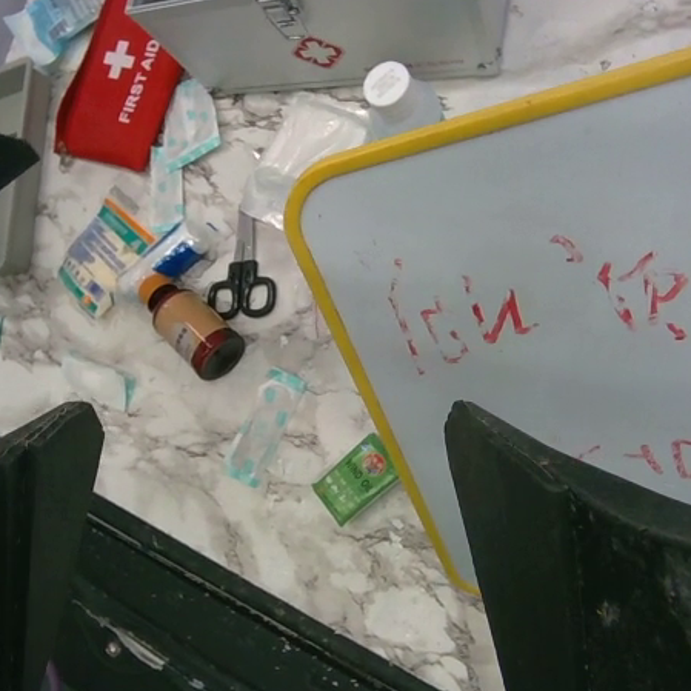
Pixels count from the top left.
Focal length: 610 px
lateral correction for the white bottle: Right
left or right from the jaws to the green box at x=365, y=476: Right
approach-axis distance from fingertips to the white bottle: 25.4 cm
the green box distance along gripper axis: 10.6 cm
